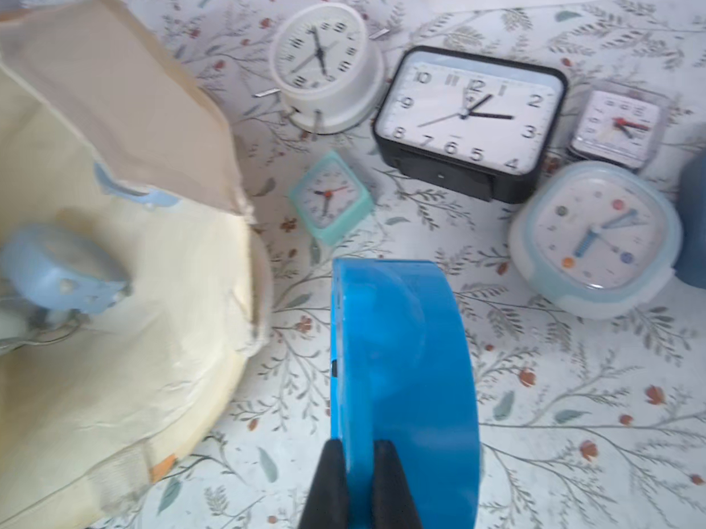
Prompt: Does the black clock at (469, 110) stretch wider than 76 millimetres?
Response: Yes

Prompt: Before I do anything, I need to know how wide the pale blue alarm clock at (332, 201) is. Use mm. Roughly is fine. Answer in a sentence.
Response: The real width of the pale blue alarm clock at (332, 201) is roughly 62 millimetres.

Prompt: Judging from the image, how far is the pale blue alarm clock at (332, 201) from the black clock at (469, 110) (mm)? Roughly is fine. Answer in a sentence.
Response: The distance of the pale blue alarm clock at (332, 201) from the black clock at (469, 110) is about 138 millimetres.

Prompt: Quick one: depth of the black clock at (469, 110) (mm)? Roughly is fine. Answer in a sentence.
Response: Along the camera's viewing axis, the black clock at (469, 110) is 325 millimetres out.

